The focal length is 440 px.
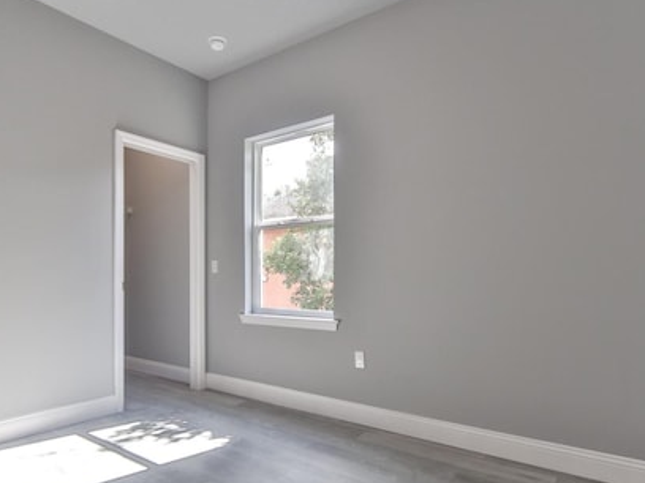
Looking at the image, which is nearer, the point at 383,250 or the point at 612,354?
the point at 612,354

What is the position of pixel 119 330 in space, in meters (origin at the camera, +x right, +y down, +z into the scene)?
(-1.56, 0.69, 3.21)

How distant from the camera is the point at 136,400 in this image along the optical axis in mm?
3413

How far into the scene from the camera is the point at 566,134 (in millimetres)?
2476

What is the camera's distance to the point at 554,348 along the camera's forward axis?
2.43 m

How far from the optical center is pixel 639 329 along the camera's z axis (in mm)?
2240

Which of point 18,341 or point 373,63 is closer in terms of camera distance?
point 18,341

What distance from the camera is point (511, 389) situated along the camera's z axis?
253cm

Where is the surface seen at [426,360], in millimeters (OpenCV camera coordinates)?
(645, 764, 2805)

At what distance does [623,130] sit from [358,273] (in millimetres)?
1627

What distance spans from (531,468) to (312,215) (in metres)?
2.15

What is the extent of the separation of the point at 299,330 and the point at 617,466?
6.68 feet

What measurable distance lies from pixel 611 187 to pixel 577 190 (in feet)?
0.45

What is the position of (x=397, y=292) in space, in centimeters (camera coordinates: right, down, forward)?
(48, 35, 294)

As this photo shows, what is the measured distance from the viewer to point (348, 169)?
3.20 m

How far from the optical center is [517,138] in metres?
2.61

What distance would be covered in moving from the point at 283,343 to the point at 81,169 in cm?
197

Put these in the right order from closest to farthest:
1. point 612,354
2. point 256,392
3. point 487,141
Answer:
point 612,354 → point 487,141 → point 256,392

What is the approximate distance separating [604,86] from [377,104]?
50.0 inches

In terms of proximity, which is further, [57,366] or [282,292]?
[282,292]

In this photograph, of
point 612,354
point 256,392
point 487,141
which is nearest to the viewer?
point 612,354

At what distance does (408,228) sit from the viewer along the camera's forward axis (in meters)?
2.93

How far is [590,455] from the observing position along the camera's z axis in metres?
2.29
